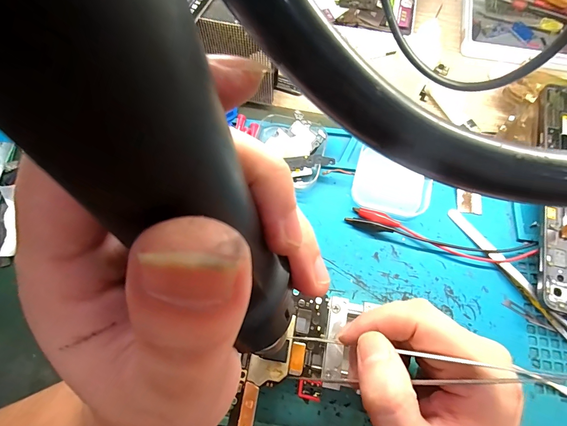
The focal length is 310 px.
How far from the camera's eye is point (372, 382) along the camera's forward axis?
141 mm

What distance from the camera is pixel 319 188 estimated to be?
0.28 metres

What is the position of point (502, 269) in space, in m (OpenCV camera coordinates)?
(0.173, 0.045, 0.248)

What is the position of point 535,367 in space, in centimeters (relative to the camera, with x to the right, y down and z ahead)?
(18.4, 11.3, 22.9)

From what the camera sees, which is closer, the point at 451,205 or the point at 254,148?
the point at 254,148

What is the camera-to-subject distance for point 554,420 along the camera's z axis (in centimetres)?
21.8

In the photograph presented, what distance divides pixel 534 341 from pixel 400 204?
0.14 m

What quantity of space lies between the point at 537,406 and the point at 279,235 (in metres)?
0.26

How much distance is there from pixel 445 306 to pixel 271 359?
141mm

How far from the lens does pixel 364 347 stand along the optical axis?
15.7 centimetres

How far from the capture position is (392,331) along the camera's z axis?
157 mm

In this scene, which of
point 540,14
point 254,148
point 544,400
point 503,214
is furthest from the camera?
point 540,14

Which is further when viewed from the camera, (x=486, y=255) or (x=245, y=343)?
(x=486, y=255)

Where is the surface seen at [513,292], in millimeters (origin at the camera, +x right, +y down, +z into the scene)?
(180, 62, 246)

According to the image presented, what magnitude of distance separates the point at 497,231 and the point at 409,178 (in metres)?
0.08

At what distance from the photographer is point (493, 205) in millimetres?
272

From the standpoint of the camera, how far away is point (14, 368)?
0.779 feet

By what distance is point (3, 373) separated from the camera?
0.23m

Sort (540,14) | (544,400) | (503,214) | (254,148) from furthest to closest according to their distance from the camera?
1. (540,14)
2. (503,214)
3. (544,400)
4. (254,148)

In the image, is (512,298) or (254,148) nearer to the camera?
(254,148)

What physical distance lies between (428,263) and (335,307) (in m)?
0.09

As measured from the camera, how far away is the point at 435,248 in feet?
0.84

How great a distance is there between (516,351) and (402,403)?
15.8 centimetres
